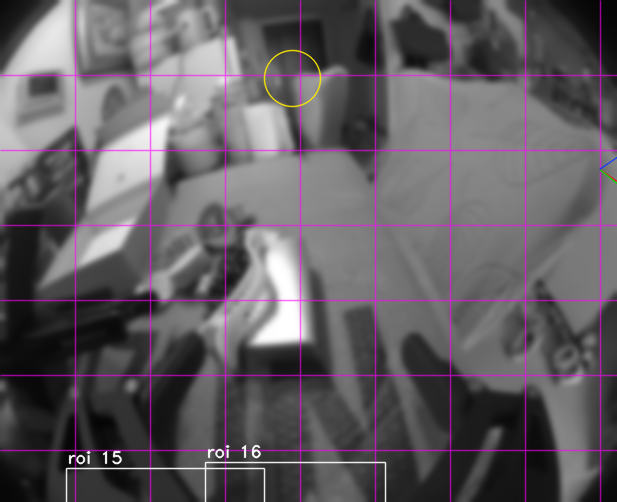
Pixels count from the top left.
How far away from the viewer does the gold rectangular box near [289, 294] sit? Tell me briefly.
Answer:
Maybe 16.5 centimetres.
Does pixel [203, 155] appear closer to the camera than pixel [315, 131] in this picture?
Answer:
Yep.
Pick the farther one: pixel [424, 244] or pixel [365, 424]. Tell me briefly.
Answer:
Pixel [424, 244] is the more distant one.
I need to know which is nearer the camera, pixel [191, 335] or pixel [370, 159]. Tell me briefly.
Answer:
Closer: pixel [191, 335]
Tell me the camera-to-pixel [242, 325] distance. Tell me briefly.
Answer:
Estimated at 14.0 centimetres.
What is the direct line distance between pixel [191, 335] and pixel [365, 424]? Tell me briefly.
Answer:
It's about 11.7 centimetres.
